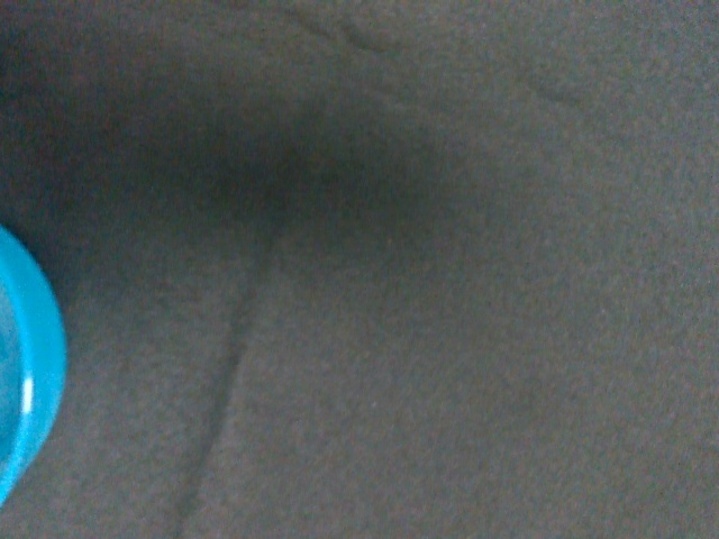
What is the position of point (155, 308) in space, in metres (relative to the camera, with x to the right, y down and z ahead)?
(-0.063, 0.012, 0.211)

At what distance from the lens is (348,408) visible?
8.23 inches

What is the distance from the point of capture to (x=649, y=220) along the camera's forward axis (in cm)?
20.7

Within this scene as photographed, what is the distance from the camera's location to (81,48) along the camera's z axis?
0.212m

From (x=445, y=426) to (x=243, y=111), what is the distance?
0.375 ft

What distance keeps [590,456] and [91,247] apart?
0.164m

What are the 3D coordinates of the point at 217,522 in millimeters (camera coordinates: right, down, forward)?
(-44, 77, 210)

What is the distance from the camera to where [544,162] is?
0.208 meters

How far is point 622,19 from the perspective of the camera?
20.7 cm

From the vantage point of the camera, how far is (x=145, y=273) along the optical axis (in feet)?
0.693

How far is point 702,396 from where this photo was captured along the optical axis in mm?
206

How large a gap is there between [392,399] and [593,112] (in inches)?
4.16

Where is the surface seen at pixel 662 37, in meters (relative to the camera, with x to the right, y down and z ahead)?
(0.090, -0.070, 0.207)

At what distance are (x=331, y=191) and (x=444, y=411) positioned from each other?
0.076m

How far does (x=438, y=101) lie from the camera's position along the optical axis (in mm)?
209

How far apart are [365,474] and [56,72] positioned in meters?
0.156

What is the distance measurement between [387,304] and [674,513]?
0.106 m

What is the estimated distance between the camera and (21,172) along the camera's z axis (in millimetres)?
212
